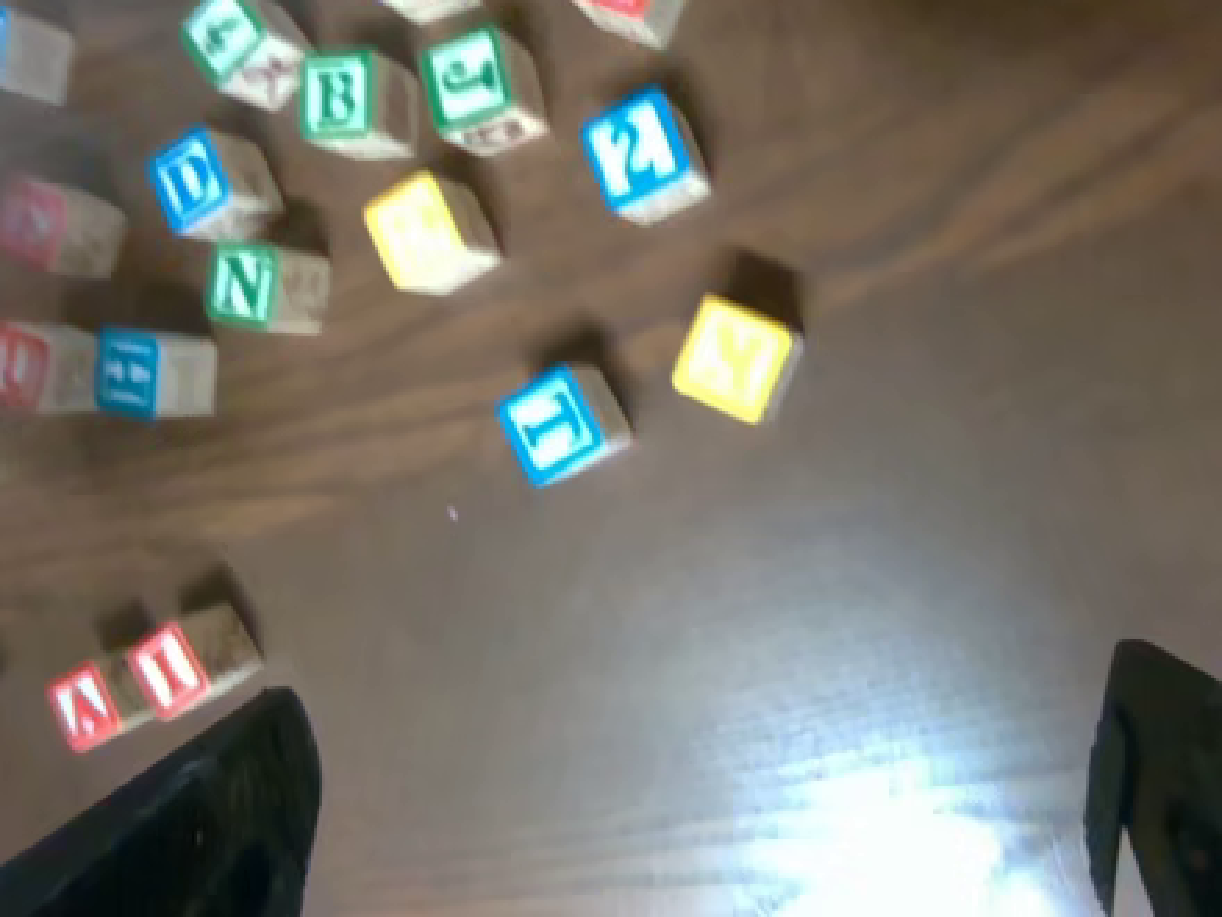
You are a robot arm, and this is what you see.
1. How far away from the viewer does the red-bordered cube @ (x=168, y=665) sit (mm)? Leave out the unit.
347
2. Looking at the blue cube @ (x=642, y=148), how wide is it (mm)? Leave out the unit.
33
